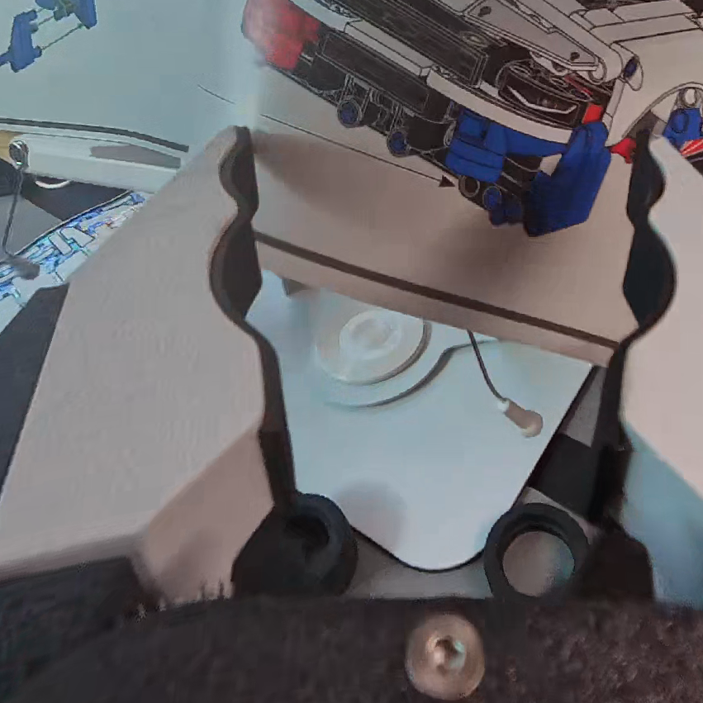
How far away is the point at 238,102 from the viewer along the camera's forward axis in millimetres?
143

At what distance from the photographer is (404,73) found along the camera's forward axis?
13.2 centimetres

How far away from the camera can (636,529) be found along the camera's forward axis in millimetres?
78

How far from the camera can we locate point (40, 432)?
0.262ft

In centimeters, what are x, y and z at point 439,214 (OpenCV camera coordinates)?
(2.0, -3.1, 14.4)

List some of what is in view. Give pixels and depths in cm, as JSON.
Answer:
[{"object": "book stand", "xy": [429, 452], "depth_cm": 33.6}]

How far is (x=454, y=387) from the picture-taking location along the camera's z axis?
35.4 centimetres

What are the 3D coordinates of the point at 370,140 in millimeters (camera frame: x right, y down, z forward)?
(4, -46, 138)

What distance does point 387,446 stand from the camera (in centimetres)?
34.5

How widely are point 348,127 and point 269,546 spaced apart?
0.096 metres

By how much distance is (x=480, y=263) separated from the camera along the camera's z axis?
14.9 centimetres

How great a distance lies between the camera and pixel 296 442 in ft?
1.180
